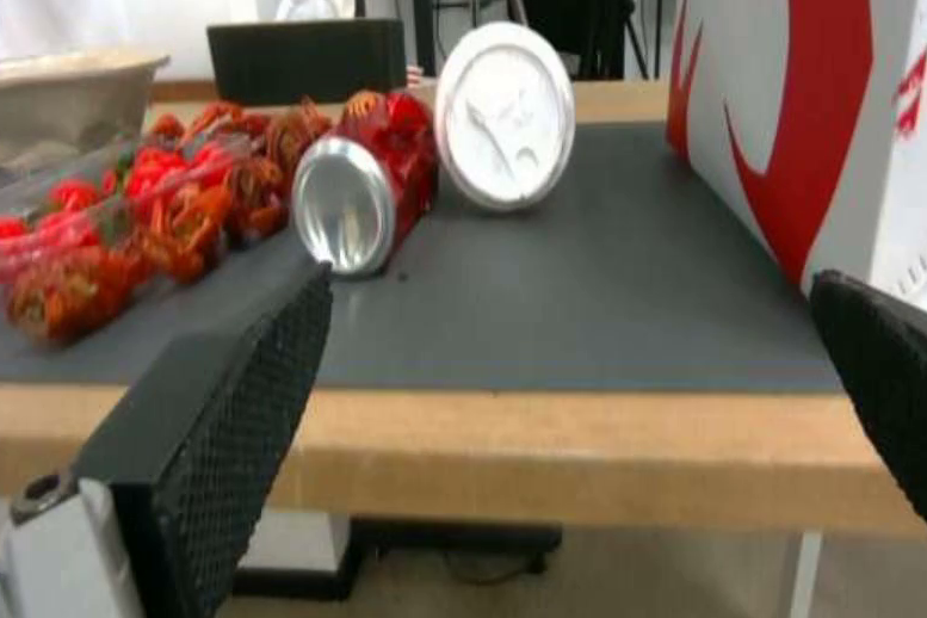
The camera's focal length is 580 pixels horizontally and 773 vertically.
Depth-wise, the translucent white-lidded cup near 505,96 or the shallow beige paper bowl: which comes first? the translucent white-lidded cup
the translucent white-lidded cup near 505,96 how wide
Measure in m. 0.088 meters
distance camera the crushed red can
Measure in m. 0.293 meters
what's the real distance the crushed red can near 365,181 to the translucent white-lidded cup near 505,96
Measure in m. 0.106 meters
